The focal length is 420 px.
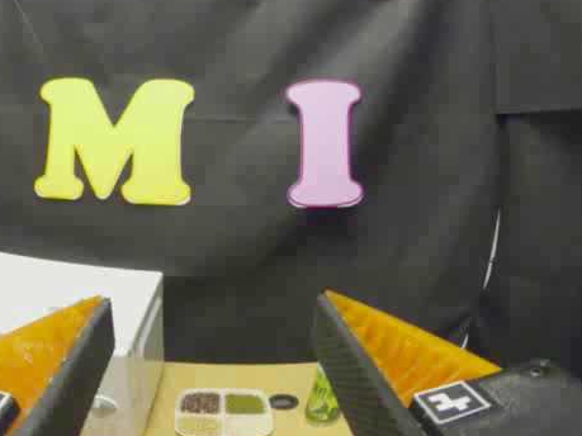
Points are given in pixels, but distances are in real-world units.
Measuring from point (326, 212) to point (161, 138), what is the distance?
406mm

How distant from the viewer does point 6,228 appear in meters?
0.774

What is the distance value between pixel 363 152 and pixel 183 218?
0.427 m

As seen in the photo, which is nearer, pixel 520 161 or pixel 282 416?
pixel 282 416

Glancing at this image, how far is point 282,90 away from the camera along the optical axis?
848 millimetres

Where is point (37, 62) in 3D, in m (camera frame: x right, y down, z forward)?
(-0.570, -0.388, 0.725)

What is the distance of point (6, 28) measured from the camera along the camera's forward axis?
0.674 meters

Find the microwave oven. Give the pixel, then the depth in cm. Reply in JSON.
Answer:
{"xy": [13, 316], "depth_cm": 43.3}

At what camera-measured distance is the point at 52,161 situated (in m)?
0.789

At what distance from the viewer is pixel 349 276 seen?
93.8cm

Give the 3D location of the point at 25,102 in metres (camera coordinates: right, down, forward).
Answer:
(-0.594, -0.281, 0.739)

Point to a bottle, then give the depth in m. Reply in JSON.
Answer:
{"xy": [322, 398], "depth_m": 0.575}

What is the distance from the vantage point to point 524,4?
0.714m

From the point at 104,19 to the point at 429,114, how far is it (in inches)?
31.42

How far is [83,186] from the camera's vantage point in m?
0.816

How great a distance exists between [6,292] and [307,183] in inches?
24.94

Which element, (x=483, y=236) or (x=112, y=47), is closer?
(x=112, y=47)

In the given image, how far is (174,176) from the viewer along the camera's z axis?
2.780 feet
